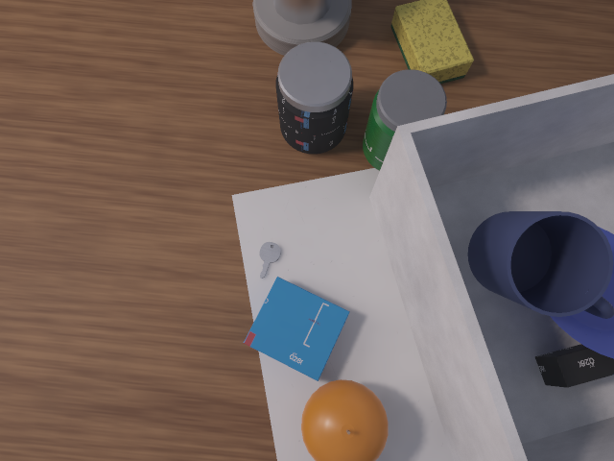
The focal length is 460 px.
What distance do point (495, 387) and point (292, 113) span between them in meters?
0.310

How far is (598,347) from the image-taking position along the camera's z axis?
42.9cm

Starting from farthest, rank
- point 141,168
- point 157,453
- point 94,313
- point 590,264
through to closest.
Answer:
point 141,168 → point 94,313 → point 157,453 → point 590,264

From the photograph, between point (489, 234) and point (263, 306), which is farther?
point (263, 306)

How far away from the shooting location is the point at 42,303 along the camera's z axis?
19.85 inches

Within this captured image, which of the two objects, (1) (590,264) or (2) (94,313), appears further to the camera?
(2) (94,313)

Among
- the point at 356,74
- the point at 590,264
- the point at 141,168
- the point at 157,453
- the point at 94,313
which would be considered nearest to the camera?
the point at 590,264

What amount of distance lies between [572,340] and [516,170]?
198 millimetres

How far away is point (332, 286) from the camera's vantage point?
0.508 metres

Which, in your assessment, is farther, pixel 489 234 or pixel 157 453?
pixel 157 453

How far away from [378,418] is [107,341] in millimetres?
293

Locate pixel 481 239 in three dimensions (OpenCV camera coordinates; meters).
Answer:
(0.160, 0.008, 0.423)

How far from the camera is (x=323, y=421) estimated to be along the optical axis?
1.331 ft

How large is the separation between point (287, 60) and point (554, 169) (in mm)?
338

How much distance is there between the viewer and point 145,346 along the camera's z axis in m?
0.492

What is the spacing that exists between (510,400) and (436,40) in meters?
0.414

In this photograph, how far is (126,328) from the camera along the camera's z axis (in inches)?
19.57

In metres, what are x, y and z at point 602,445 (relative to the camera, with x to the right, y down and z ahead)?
(0.256, 0.186, 0.400)

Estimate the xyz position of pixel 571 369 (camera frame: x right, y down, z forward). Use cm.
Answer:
(25.3, 13.3, 44.1)

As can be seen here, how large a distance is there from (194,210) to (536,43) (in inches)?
19.06

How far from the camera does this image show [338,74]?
457 millimetres

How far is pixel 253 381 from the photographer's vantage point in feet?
1.585

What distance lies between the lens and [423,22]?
56.1cm
